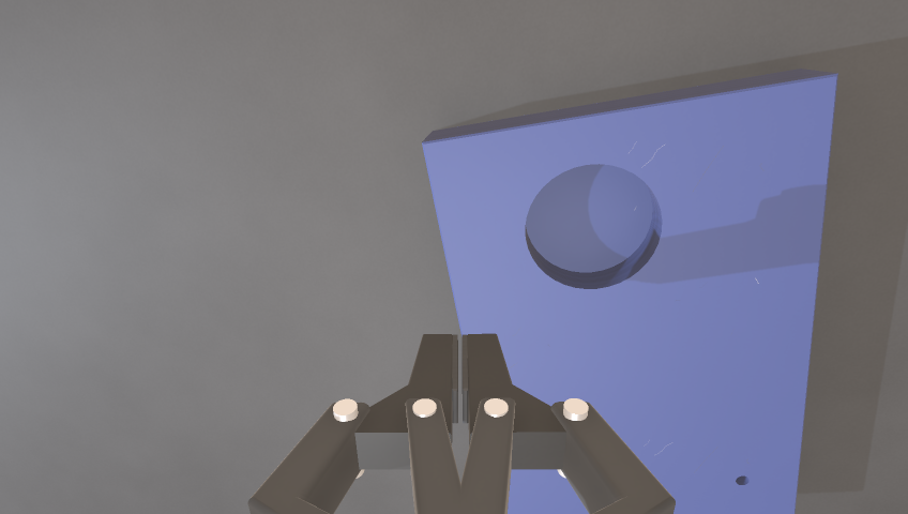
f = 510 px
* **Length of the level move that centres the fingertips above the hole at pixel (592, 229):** 0.040m
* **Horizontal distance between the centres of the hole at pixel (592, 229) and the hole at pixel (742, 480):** 0.102m
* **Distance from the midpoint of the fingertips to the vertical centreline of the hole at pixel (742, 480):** 0.109m
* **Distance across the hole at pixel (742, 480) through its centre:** 0.004m
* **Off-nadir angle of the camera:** 25 degrees
